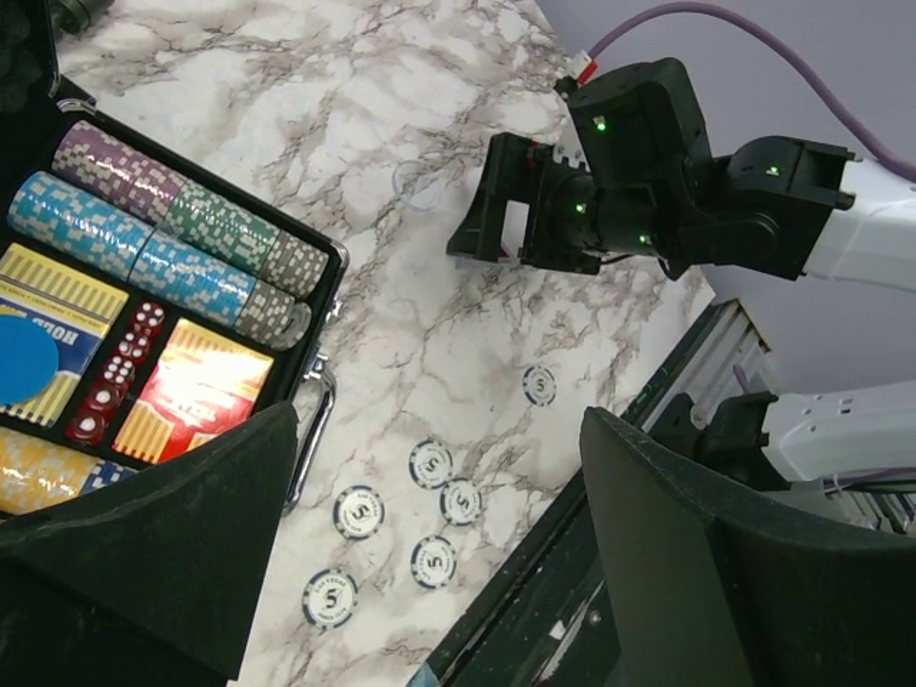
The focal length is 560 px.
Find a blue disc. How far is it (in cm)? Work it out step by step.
Position in the image: (26, 347)
Opposite edges: (29, 321), (29, 398)
Span in the image = 398 - 321 = 77 px
Physical span: about 4.3 cm
Distance = focal length * physical span / span in the image = 560 * 4.3 / 77 = 31.3 cm
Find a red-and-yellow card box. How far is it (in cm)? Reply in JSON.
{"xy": [202, 390], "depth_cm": 35.9}
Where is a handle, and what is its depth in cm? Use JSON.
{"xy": [319, 371], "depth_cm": 40.4}
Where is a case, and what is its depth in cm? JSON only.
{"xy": [33, 129], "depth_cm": 33.3}
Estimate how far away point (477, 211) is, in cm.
47.8
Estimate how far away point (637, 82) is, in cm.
32.9
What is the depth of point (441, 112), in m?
0.573
